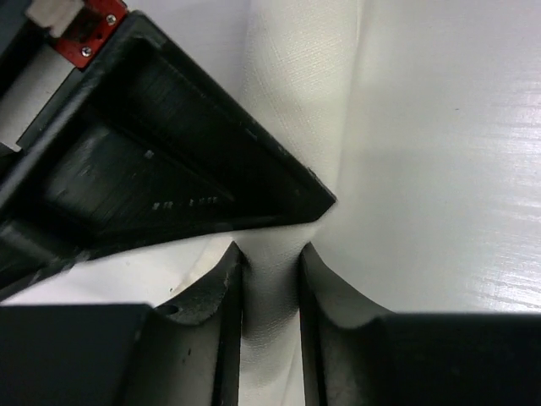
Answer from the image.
Work out how far the gripper fingertips are from the white cloth near <296, 93>. Answer in cm. Leave out the unit. 6.6
